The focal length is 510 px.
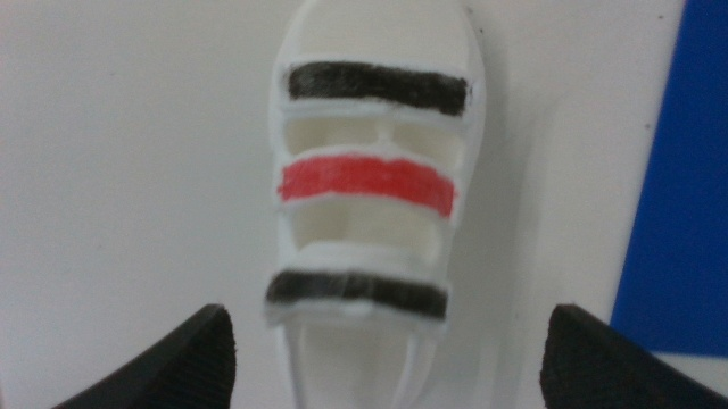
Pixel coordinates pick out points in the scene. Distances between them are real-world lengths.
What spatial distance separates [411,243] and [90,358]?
12.9 cm

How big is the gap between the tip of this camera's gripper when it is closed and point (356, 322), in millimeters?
34

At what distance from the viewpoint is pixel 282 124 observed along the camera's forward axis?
0.328 ft

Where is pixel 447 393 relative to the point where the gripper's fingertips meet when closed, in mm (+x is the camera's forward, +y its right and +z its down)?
(47, 22, 28)

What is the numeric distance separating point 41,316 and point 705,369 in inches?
8.23

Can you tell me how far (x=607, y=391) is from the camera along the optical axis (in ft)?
0.302

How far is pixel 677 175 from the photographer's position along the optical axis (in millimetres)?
146

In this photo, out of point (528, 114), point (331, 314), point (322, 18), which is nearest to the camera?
point (331, 314)

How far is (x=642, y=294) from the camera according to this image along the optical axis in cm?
15.5

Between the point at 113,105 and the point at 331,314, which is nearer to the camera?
the point at 331,314

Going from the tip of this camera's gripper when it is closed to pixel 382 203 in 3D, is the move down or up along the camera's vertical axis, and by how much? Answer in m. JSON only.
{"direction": "up", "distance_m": 0.033}

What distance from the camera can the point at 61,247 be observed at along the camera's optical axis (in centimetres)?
15.8

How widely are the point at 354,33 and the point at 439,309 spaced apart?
0.058 metres

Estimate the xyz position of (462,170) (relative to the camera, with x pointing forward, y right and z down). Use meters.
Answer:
(0.133, 0.027, -0.009)

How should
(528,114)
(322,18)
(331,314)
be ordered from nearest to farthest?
1. (331,314)
2. (322,18)
3. (528,114)

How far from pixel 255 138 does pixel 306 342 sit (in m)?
0.065

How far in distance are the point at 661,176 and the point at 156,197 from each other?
14.6cm

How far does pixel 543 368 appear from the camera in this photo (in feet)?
0.398

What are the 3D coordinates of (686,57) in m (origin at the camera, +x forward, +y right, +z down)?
(0.138, 0.089, -0.040)

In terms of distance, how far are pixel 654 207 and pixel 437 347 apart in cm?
7.6

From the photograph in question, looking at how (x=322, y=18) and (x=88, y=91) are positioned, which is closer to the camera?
(x=322, y=18)

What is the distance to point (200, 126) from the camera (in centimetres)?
14.8

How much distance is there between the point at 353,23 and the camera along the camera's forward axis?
0.355 feet

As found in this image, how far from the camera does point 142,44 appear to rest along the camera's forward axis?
5.61 inches

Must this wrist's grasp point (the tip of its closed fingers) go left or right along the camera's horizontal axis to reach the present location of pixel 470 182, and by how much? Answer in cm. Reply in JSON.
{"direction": "right", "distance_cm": 2.6}

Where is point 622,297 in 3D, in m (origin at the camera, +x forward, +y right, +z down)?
(0.155, 0.080, 0.027)
